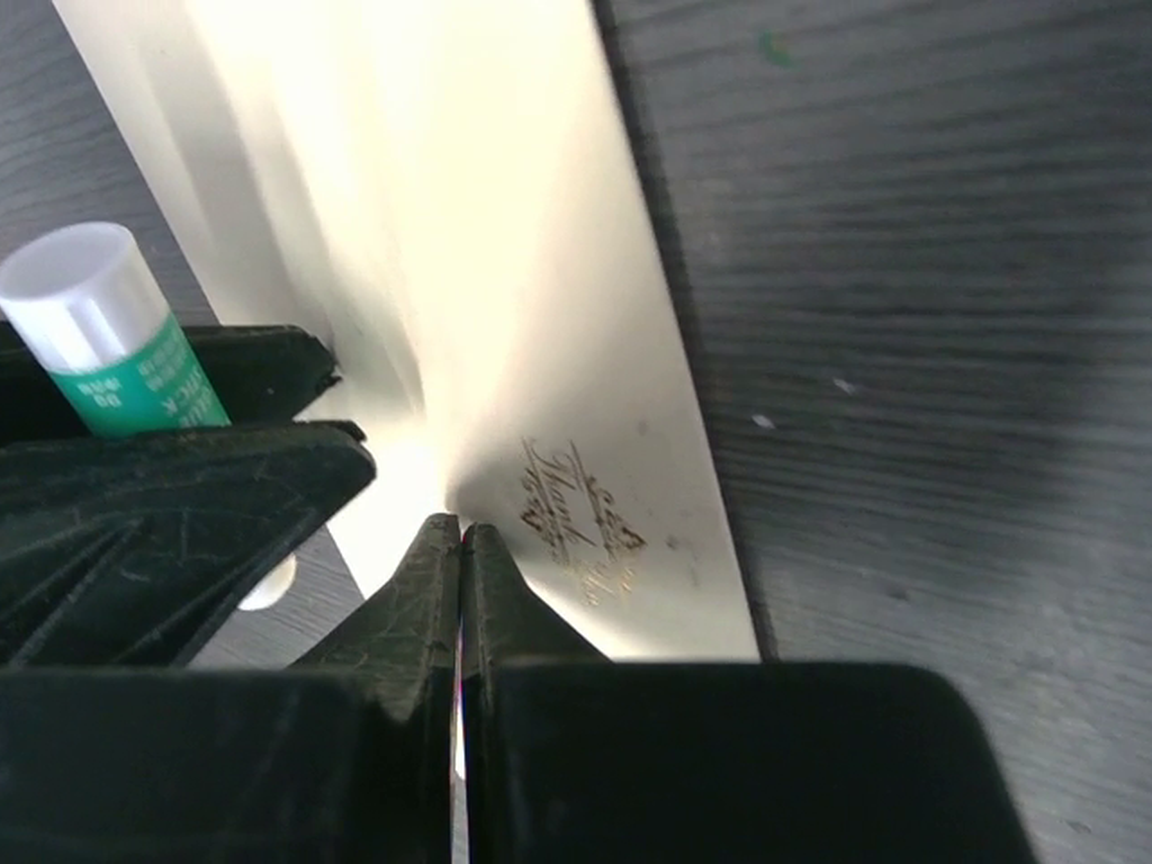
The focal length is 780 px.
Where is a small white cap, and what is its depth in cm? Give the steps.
Pixel: (76, 292)
Edges: (18, 333), (144, 263)
Apparent size = √((144 - 18)² + (333 - 263)²) = 144 px
Real size ≈ 1.8 cm
Distance = focal length × real size / apparent size = 780 × 1.8 / 144 = 9.8 cm
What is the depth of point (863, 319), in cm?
8.1
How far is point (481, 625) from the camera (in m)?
0.09
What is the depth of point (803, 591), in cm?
10.7
